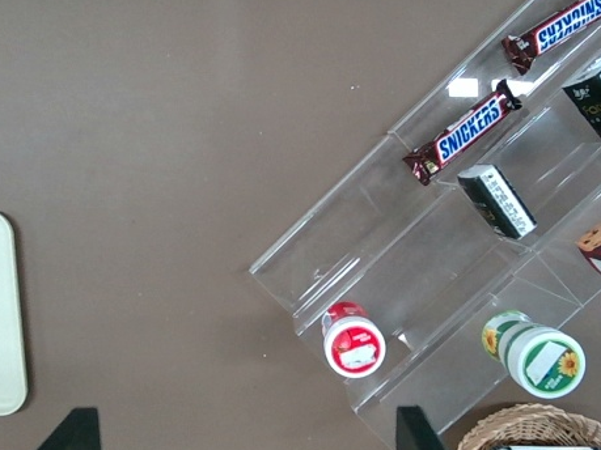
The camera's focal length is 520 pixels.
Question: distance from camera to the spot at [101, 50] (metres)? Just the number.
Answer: 0.598

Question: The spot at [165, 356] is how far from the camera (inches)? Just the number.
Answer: 24.8

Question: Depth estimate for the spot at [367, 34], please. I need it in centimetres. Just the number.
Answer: 60.3

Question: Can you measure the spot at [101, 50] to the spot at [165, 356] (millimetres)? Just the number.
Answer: 371

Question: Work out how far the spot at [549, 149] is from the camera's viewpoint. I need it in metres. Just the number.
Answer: 0.610

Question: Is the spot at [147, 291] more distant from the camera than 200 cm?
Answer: no

